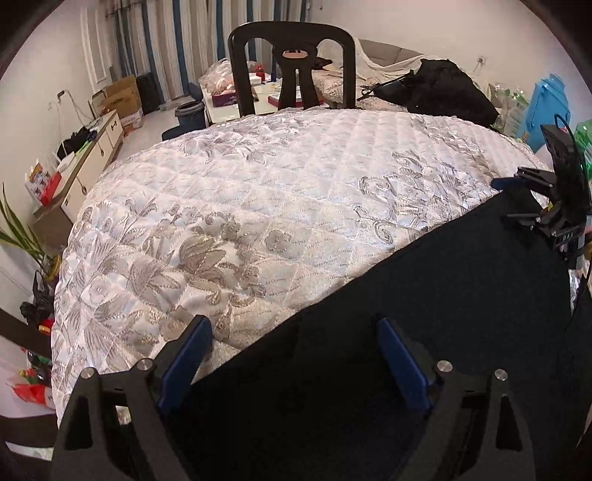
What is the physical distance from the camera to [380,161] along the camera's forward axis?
0.662 ft

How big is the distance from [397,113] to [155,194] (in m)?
0.378

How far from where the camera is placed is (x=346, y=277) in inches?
5.06

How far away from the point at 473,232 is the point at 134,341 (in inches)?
9.94

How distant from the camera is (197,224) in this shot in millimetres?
148

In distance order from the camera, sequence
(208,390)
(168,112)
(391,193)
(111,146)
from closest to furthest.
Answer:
(208,390), (391,193), (111,146), (168,112)

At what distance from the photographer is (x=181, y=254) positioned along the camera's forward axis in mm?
134

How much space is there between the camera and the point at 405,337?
0.284ft

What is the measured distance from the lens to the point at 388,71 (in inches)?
58.11

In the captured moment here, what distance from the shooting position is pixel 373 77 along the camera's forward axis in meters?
1.642

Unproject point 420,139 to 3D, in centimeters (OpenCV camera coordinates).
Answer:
(17.9, -15.8, 24.9)

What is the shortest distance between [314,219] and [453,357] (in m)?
0.125

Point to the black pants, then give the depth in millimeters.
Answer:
[425,296], 113 millimeters

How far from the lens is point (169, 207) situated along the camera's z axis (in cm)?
15.8

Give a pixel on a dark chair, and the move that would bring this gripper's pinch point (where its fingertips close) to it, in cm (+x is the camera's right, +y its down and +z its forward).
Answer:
[292, 67], offset (0.1, -55.2, 34.2)

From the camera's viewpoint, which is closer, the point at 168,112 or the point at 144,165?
the point at 144,165

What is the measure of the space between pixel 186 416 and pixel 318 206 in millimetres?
155

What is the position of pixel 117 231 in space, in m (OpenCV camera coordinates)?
(-0.141, -0.017, 0.142)

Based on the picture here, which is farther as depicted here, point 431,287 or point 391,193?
point 391,193

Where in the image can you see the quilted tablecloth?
[259, 207]
